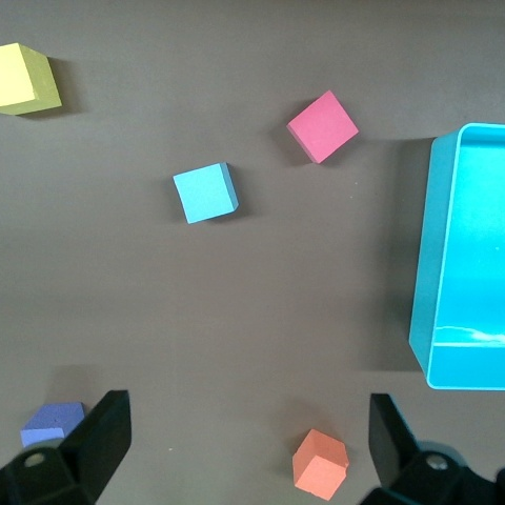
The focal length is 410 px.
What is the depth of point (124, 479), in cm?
65.3
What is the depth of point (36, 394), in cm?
61.3
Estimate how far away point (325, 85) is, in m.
0.52
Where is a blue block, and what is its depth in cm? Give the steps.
Pixel: (206, 189)
Endpoints: (199, 168), (213, 216)
Apparent size = sqrt((213 - 199)^2 + (216 - 168)^2) = 50 px
Actual size ≈ 5.9 cm
Depth = focal length * actual size / apparent size = 410 * 5.9 / 50 = 48.4 cm
